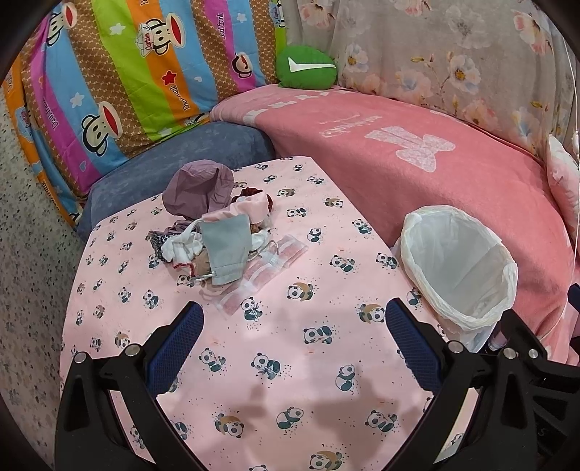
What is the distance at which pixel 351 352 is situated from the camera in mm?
235

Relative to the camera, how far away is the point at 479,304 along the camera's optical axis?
1.042 feet

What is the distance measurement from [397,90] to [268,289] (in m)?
1.110

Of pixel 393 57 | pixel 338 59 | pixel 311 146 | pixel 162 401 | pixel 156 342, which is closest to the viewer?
pixel 156 342

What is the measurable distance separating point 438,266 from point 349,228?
0.893ft

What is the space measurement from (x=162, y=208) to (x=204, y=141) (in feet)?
1.425

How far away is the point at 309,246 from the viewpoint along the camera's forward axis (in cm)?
35.3

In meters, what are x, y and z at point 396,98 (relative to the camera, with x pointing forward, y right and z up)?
(0.884, 0.513, 0.702)

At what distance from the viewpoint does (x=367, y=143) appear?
502 mm

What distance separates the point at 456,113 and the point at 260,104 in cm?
89.2

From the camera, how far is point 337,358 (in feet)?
0.763

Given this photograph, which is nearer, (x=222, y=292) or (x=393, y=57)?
(x=222, y=292)

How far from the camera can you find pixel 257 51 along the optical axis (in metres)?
0.857

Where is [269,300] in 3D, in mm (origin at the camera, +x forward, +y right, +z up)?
(292, -34, -86)

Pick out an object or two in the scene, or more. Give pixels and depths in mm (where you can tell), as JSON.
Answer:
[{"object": "crumpled purple bag", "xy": [197, 190], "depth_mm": 344}, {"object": "grey fabric pouch", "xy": [226, 250], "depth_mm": 286}, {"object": "desk", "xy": [290, 380], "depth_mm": 218}, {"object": "small green cushion", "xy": [306, 67], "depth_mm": 968}, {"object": "striped cartoon-monkey quilt", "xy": [127, 72]}]

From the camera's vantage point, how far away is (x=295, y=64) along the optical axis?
96.3 cm

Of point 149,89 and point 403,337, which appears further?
point 149,89

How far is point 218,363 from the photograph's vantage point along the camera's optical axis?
0.234 metres
